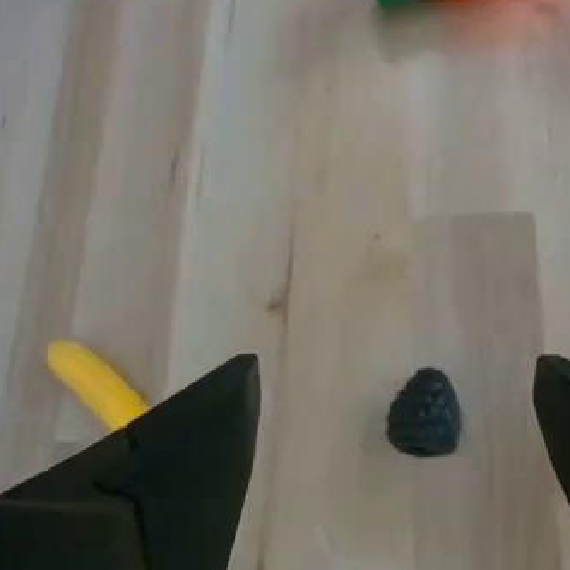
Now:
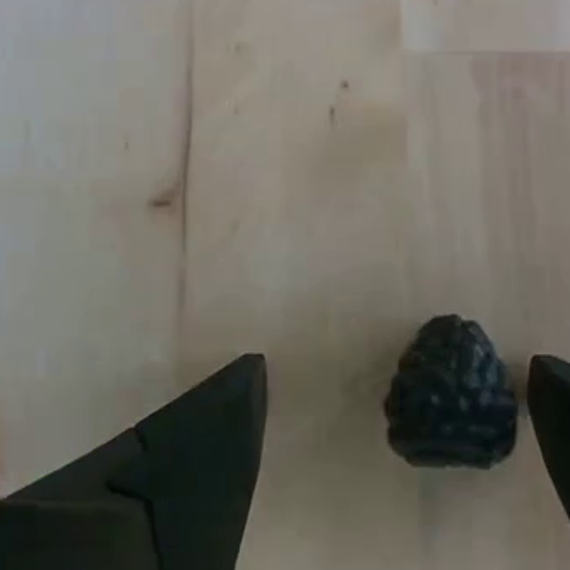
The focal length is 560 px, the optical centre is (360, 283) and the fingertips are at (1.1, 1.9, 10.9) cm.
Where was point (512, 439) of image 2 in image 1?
[457, 438]
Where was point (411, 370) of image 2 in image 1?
[400, 396]
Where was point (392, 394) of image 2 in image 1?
[388, 409]
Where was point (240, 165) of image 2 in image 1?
[317, 285]
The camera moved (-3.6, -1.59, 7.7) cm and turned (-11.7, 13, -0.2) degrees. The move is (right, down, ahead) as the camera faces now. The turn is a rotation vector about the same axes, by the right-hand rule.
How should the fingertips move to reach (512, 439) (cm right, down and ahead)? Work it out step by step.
In image 1: (457, 438)
Lens distortion: small
Corrected for the turn = (457, 438) rotated by (11.7, -13, 0.2) degrees = (327, 318)
Parallax in x = 327 - 512 = -185 px
Pixels from centre = 327 - 360 = -33 px
Depth = (focal length × move right - pixels from centre × move ahead) / parallax = (560 × (-3.6) - (-33) × 7.7) / (-185) = (-2016 - (-254.1)) / (-185) = -1761.9 / (-185) = 9.5 cm
Right of the camera = (x - centre x) × depth / focal length = (512 - 360) × 9.5 / 560 = 2.6 cm
Down from the camera = (y - centre y) × depth / focal length = (439 - 283) × 9.5 / 560 = 2.6 cm
From the fingertips = (right, down, depth) - fingertips = (2.6, 2.6, 9.5) - (1.1, 1.9, 10.9) = (1.5, 0.7, -1.4) cm
Between the fingers? yes
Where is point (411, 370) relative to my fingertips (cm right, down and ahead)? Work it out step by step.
In image 1: (400, 396)
Lens distortion: small
Corrected for the turn = (400, 396) rotated by (11.7, -13, 0.2) degrees = (272, 280)
Parallax in x = 272 - 411 = -139 px
Pixels from centre = 272 - 360 = -88 px
Depth = (focal length × move right - pixels from centre × move ahead) / parallax = (560 × (-3.6) - (-88) × 7.7) / (-139) = (-2016 - (-677.6)) / (-139) = -1338.4 / (-139) = 9.6 cm
Right of the camera = (x - centre x) × depth / focal length = (411 - 360) × 9.6 / 560 = 0.9 cm
Down from the camera = (y - centre y) × depth / focal length = (370 - 283) × 9.6 / 560 = 1.5 cm
From the fingertips = (right, down, depth) - fingertips = (0.9, 1.5, 9.6) - (1.1, 1.9, 10.9) = (-0.2, -0.4, -1.3) cm
Between the fingers? yes
